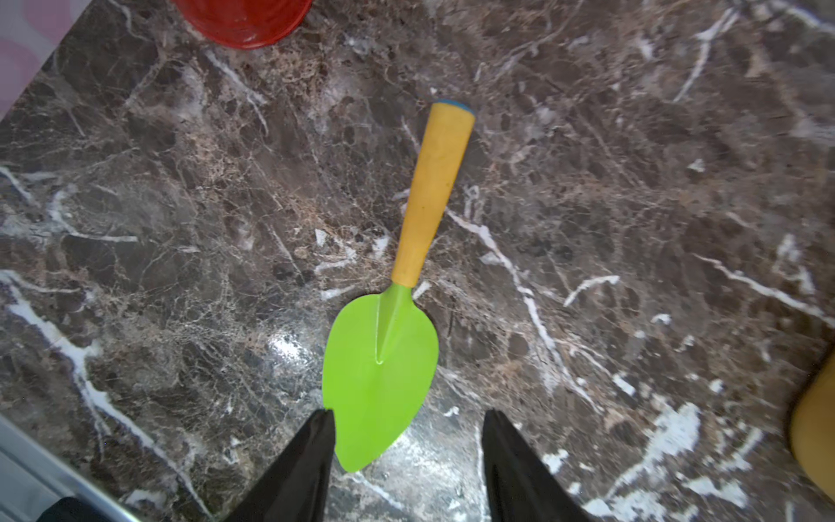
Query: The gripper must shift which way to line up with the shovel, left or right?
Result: The shovel? left.
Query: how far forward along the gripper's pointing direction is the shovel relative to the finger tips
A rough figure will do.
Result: That'd be 3 in.
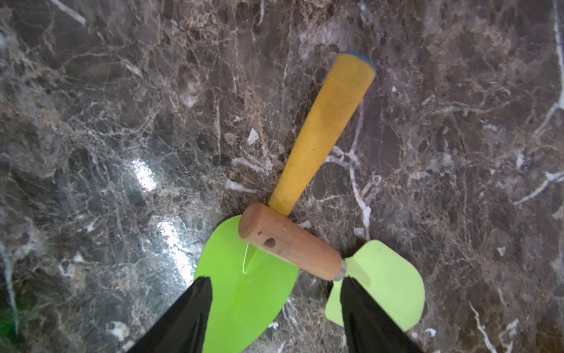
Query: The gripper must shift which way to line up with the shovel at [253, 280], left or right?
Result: The shovel at [253, 280]? left.
